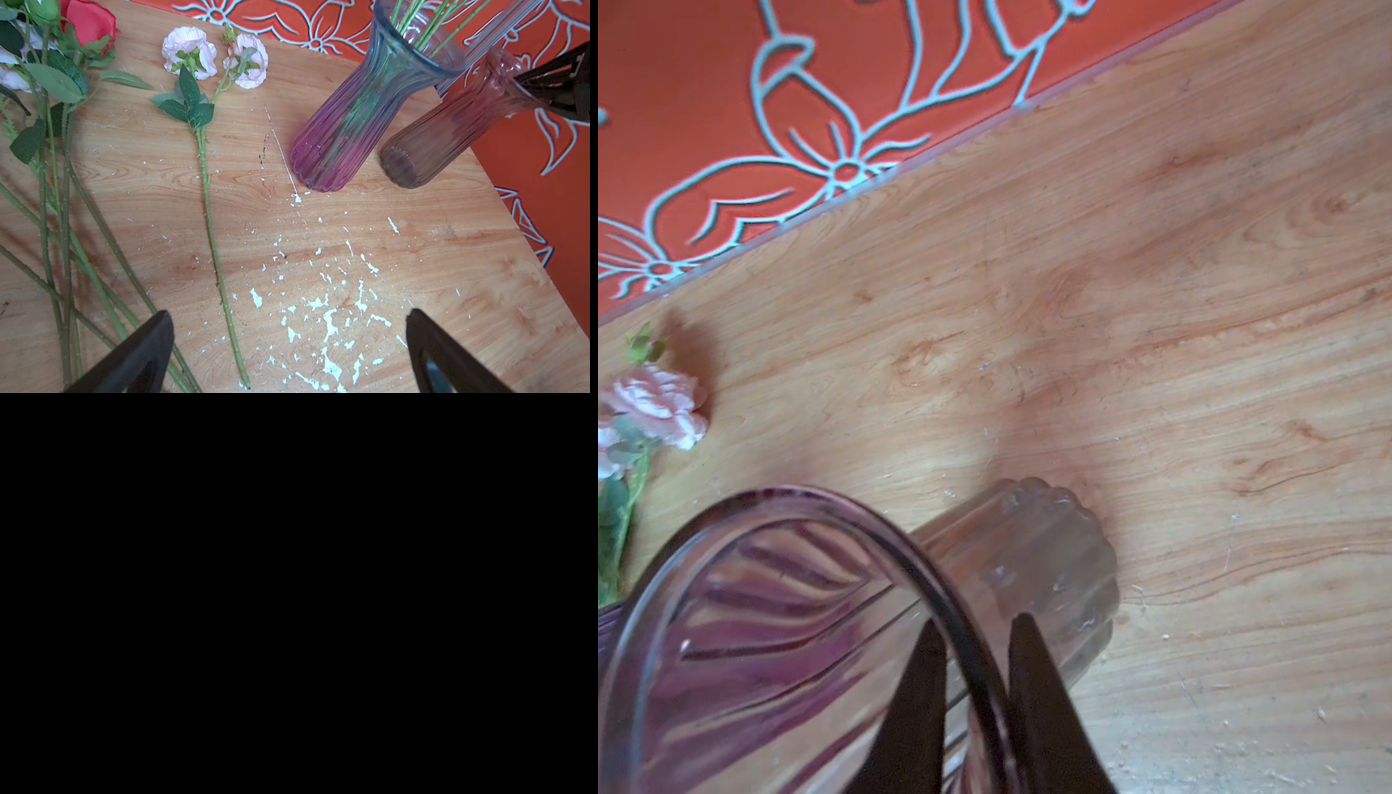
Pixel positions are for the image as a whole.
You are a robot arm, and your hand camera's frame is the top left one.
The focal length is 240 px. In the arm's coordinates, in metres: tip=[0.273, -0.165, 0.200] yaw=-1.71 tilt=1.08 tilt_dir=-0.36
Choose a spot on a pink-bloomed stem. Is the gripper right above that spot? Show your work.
Pink-bloomed stem: pixel (214, 239)
Where the gripper would land: (218, 338)
Error right in the image ~ -0.018 m
Error up in the image ~ 0.094 m
Image right, in the arm's axes = (cos(yaw), sin(yaw)) = (cos(-1.71), sin(-1.71)) = (-0.139, -0.990)
Image up, in the arm's axes = (-sin(yaw), cos(yaw)) = (0.990, -0.139)
Move = error right * image right + error up * image up = -0.018 * (-0.139, -0.990) + 0.094 * (0.990, -0.139) = (0.096, 0.005) m
Goal = tip + move = (0.273, -0.165) + (0.096, 0.005) = (0.369, -0.160) m
Length of the move = sqrt(0.096**2 + 0.005**2) = 0.096 m
Lined up (within 0.02 m)? 0.096 >= 0.02, so no
